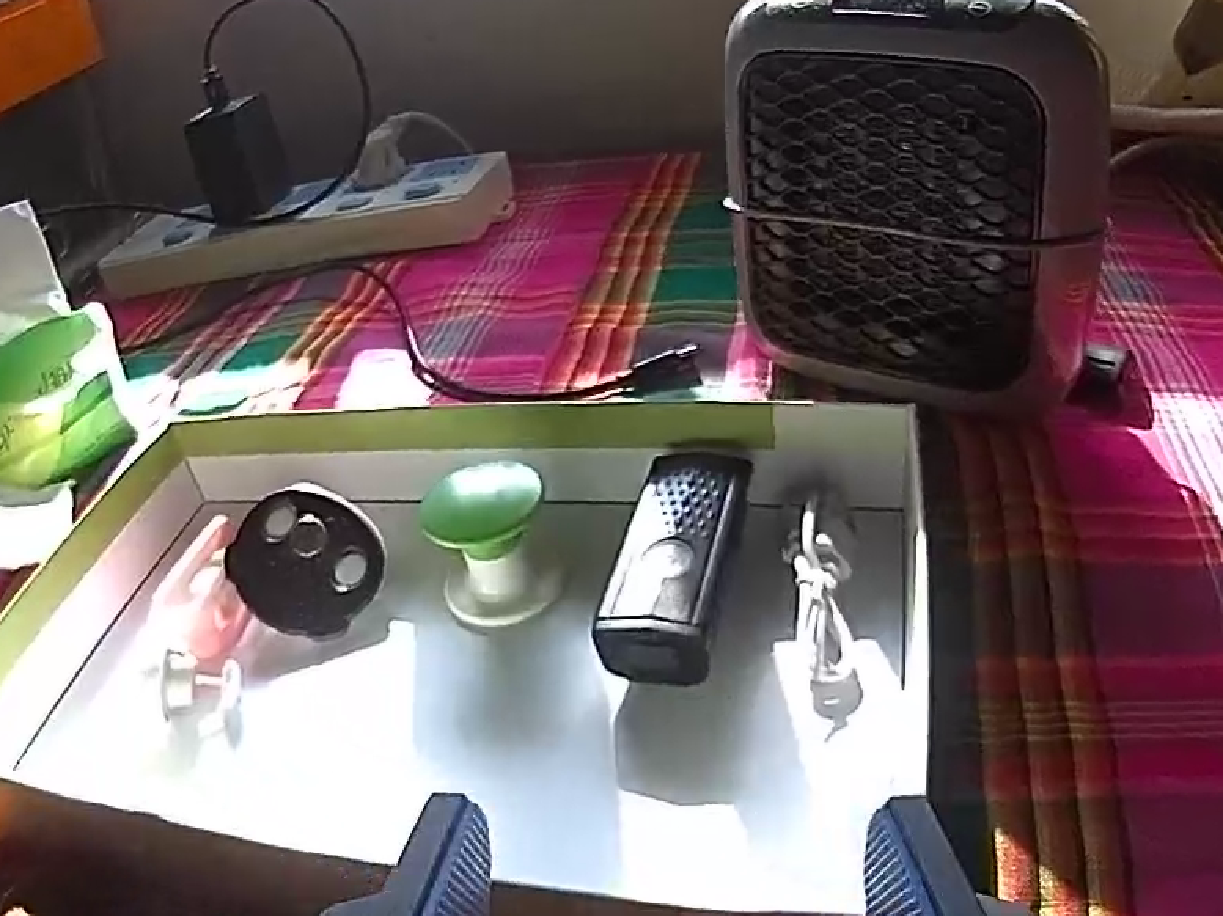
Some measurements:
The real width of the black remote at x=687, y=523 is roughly 26 millimeters.
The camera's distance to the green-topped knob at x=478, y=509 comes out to 241 millimeters.
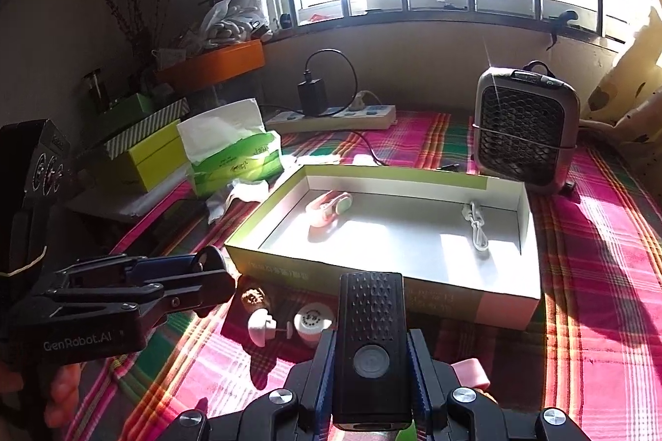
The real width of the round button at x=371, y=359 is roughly 13 millimeters.
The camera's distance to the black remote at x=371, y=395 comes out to 97 millimeters.
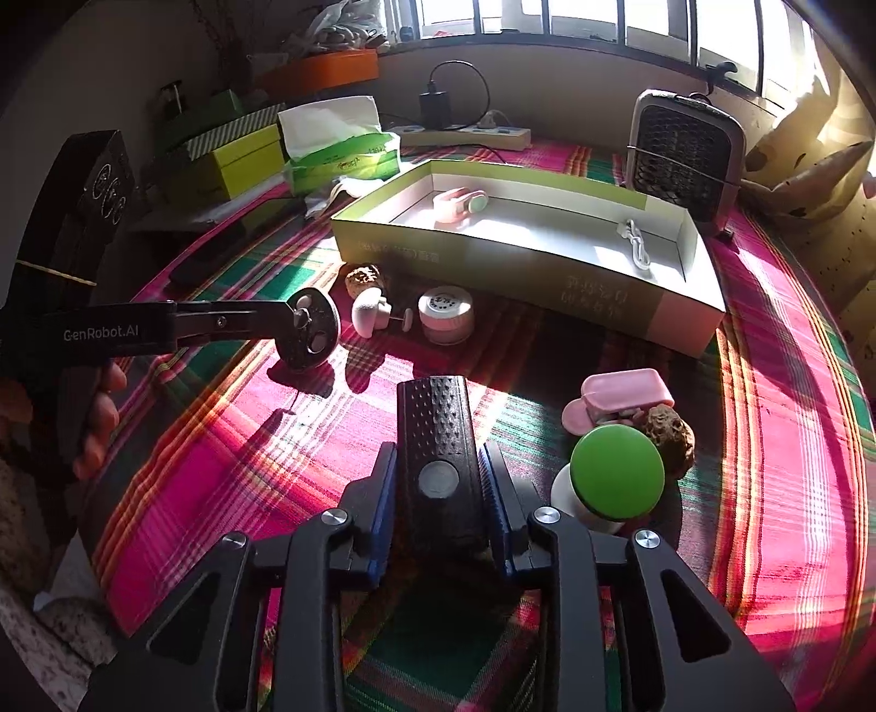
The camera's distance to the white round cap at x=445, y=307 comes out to 162 millimeters.
